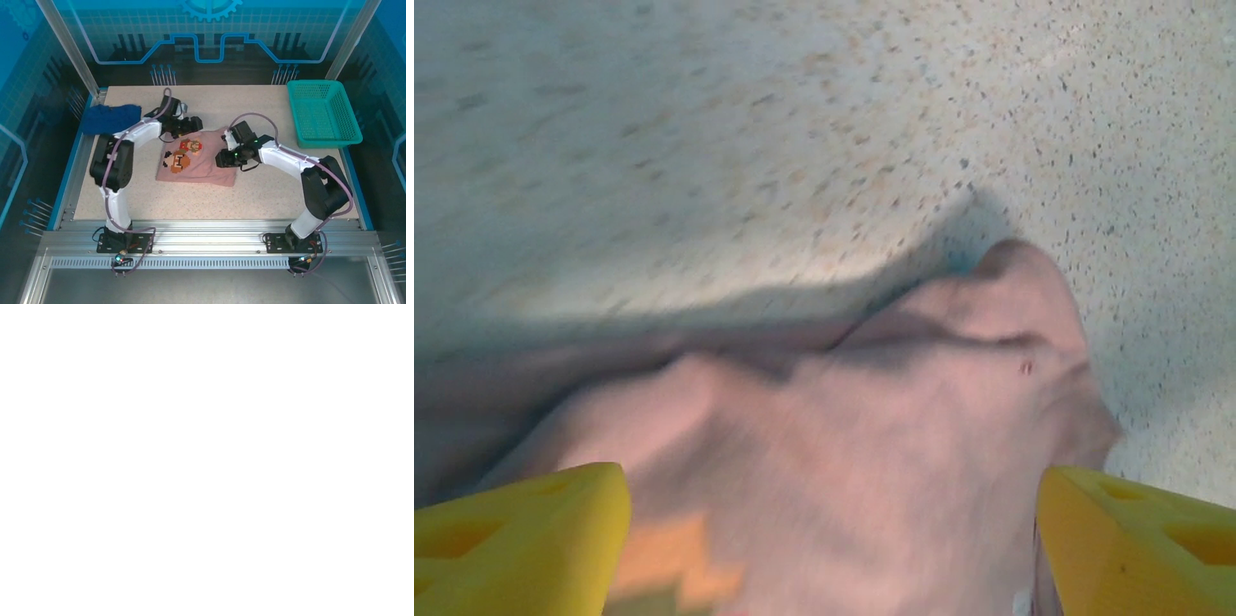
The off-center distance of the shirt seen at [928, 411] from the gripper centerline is 0.028 m to the right.
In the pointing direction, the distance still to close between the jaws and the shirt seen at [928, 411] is 0.051 m.
